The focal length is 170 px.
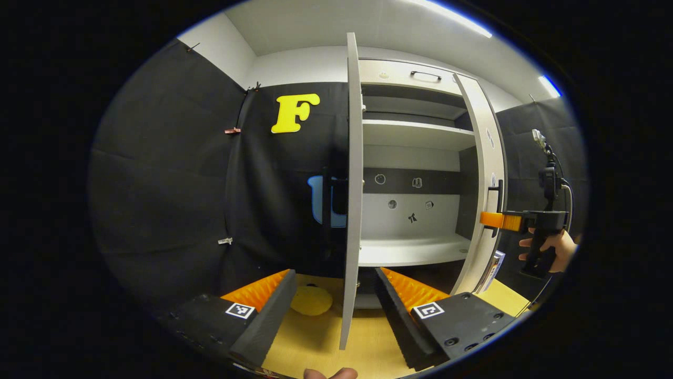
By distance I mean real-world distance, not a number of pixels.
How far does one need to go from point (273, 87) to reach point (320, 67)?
1.279 ft

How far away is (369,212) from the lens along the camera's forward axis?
2.259ft

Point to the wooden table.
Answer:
[336,358]

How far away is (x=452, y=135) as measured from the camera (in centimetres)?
43.6

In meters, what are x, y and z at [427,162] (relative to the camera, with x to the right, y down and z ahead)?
(0.404, -0.146, 0.649)

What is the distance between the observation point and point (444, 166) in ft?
2.096

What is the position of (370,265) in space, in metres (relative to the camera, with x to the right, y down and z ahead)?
(0.100, 0.234, 0.425)

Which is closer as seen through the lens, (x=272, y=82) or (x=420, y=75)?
(x=420, y=75)

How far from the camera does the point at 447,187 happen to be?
64.0 centimetres

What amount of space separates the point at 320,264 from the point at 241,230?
1.736ft

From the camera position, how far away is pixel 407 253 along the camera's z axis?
18.72 inches

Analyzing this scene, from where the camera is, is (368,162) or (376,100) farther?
(368,162)

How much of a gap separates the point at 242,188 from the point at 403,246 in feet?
2.870

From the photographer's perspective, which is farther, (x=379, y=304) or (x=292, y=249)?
(x=292, y=249)

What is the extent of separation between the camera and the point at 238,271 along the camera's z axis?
79.8cm

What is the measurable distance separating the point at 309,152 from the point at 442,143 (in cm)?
68.0

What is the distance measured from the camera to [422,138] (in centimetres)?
53.2

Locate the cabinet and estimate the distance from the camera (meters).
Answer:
(415, 173), 0.657 meters

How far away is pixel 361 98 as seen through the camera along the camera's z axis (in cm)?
18.5
